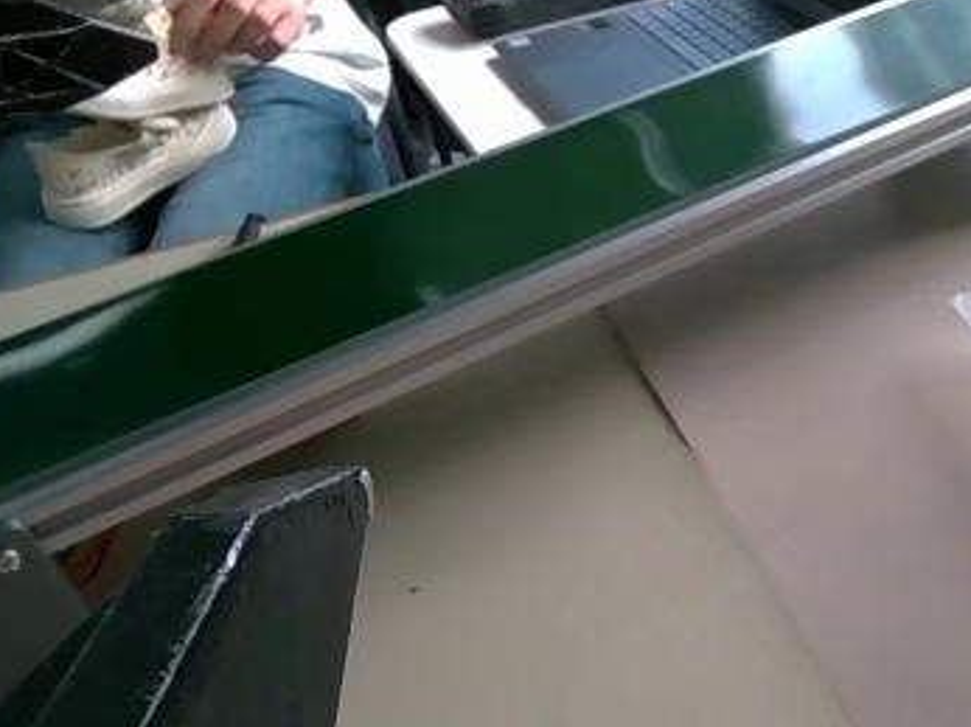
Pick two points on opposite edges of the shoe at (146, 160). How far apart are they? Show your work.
Physical span ≈ 14.9 cm
Edges: (42, 193), (235, 133)
Span in the image = √((235 - 42)² + (193 - 133)²) = 202 px
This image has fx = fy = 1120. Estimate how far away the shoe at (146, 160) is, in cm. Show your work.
Depth = focal length · physical span / span in the image = 1120 · 14.9 / 202 = 82.6 cm
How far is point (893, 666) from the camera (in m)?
0.315
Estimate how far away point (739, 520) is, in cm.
36.6
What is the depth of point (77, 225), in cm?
83.8
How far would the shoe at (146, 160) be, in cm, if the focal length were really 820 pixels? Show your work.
Depth = focal length · physical span / span in the image = 820 · 14.9 / 202 = 60.5 cm
